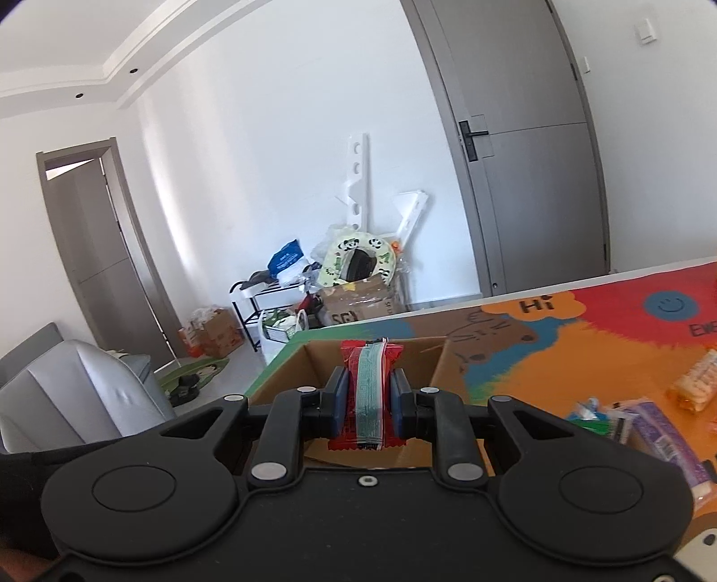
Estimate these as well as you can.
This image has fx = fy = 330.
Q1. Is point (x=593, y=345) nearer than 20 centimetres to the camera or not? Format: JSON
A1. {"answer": false}

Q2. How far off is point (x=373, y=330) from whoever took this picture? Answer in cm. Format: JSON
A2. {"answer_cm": 55.4}

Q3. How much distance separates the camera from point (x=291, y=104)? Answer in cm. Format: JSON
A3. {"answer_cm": 176.5}

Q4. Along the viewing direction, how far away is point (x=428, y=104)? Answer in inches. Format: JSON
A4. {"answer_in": 63.1}

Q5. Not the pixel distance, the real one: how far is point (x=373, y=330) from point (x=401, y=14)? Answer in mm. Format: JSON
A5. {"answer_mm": 1861}

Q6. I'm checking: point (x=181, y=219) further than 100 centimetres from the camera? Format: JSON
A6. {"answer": true}

